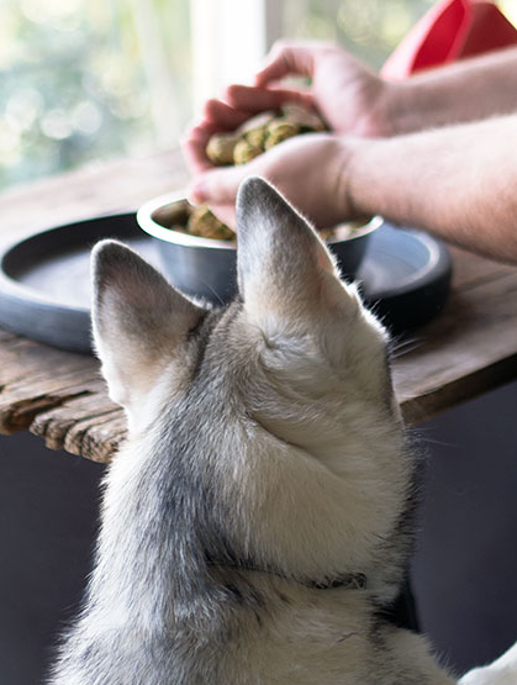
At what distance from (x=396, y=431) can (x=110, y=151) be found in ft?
8.50

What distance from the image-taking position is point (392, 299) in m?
1.22

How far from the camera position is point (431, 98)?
1.58 metres

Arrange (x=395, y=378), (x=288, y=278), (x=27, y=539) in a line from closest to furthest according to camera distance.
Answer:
(x=288, y=278) → (x=395, y=378) → (x=27, y=539)

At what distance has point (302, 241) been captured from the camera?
88cm

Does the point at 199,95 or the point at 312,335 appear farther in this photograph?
the point at 199,95

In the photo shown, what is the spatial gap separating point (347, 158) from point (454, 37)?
29.7 inches

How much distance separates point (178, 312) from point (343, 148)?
37 cm

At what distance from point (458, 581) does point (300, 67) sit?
2.56ft

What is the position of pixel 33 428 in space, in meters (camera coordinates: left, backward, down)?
(0.22, -1.10, 0.08)

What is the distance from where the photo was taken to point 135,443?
0.98 metres

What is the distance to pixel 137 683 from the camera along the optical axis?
88 cm

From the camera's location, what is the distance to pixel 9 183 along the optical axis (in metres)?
3.26

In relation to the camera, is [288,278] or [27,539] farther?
[27,539]

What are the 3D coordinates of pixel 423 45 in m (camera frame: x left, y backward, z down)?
(-0.28, -1.89, -0.49)

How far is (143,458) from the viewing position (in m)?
0.95

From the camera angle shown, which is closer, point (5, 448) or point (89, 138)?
point (5, 448)

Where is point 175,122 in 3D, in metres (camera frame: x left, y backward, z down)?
(0.25, -3.47, -0.67)

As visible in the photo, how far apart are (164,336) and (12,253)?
1.70 feet

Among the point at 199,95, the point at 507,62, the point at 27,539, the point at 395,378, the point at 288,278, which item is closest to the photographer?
the point at 288,278

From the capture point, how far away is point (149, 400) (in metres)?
0.99

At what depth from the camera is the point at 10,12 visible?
10.1 ft

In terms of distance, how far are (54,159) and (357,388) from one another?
2.54 meters
